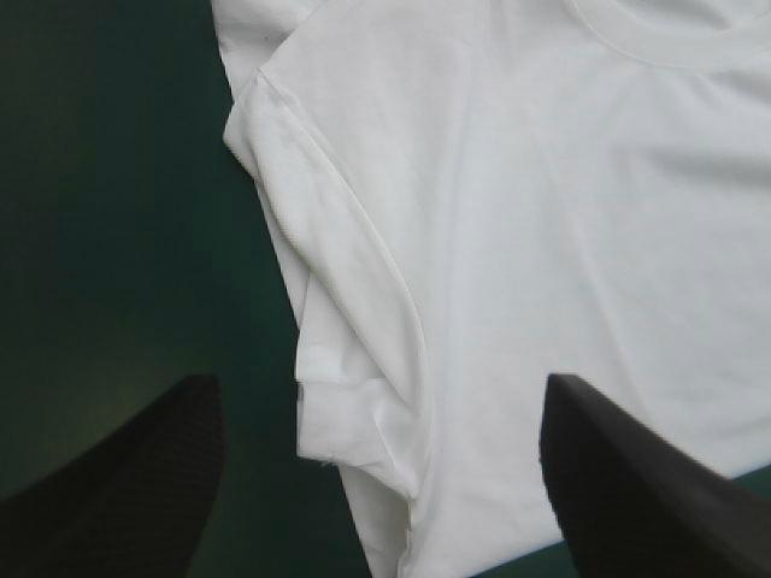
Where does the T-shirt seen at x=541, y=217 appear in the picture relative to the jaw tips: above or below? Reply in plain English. The T-shirt seen at x=541, y=217 appears above the jaw tips in the picture.
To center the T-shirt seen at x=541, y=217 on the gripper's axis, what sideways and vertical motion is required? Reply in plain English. The gripper should go 88 mm to the right and 22 mm down.
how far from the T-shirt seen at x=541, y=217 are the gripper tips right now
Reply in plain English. I'd put it at 229 mm.
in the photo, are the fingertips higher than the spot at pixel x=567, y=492 Yes.
